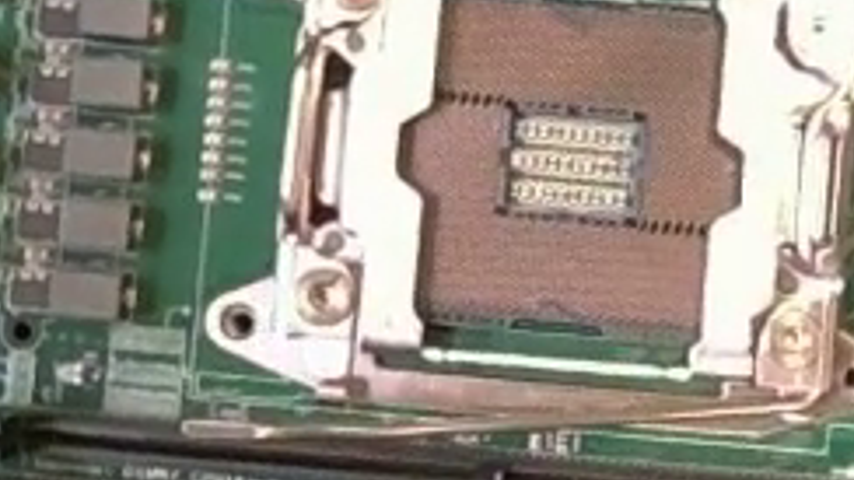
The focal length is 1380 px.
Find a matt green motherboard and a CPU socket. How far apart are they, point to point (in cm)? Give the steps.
Matt green motherboard: at (750, 208), depth ≈ 20.6 cm
CPU socket: at (572, 162), depth ≈ 20.9 cm
Gap in the image plane ≈ 2.7 cm
Depth gap = 20.9 - 20.6 = 0.3 cm
Total distance = √(gap in the image plane² + depth gap²) = √(2.7² + 0.3²) = 2.7 cm
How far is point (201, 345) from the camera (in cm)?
20.8
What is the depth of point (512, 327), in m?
0.207
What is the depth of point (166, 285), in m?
0.208
